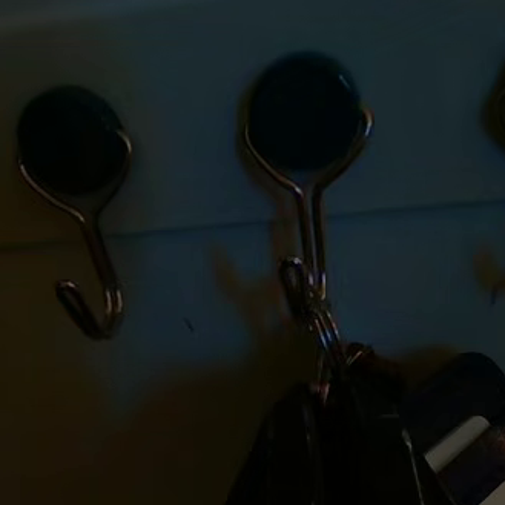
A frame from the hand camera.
<question>Width of the dark round cap seen at [72, 151] please.</question>
<answer>1.7 cm</answer>
<question>From this vantage point, how far off is the dark round cap seen at [72, 151]?
A: 7.1 cm
B: 10.3 cm</question>
<answer>B</answer>
<question>What distance is the metal hook seen at [103, 327] from the camera at?
A: 6.4 cm
B: 12.1 cm</question>
<answer>B</answer>
<question>Compute the norm of the vector from the dark round cap seen at [72, 151] to the metal hook seen at [103, 327].
A: 3.5 cm
B: 5.8 cm</question>
<answer>A</answer>
